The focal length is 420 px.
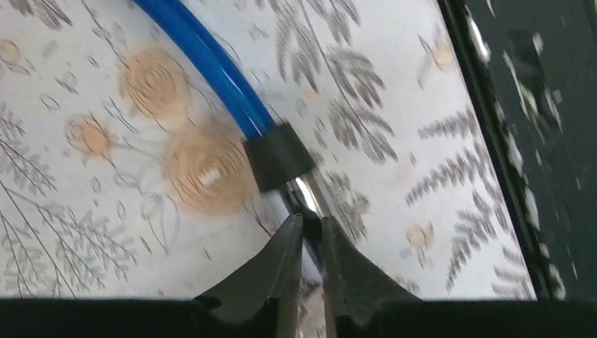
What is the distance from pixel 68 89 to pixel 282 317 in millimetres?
146

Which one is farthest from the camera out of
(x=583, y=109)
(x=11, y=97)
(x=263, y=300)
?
(x=11, y=97)

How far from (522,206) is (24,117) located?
0.700 ft

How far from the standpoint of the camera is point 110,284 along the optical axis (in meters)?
0.20

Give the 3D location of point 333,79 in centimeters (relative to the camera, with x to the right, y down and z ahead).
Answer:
(1.4, -3.5, 16.2)

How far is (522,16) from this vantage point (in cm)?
14.6

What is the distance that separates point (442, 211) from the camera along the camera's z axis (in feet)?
0.55

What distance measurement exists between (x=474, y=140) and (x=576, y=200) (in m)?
0.05

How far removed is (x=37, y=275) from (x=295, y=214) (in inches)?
5.41

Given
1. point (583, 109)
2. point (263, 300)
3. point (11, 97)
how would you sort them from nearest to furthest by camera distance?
1. point (263, 300)
2. point (583, 109)
3. point (11, 97)

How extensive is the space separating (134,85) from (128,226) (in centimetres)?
6.3

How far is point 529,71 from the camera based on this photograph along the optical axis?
15.0 centimetres

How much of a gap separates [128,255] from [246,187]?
66 millimetres

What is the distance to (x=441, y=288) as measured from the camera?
175 mm

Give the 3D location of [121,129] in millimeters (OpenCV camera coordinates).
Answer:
(-75, -17, 179)

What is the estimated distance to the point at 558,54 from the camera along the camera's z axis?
0.15m

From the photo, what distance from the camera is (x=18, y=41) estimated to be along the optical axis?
176mm

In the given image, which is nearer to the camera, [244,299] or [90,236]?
[244,299]

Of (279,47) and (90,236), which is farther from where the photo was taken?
(90,236)

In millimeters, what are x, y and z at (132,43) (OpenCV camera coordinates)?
(-67, -50, 170)

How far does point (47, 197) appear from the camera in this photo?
0.19 meters

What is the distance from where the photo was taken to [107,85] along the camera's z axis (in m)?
0.17

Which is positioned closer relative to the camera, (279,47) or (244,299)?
(244,299)
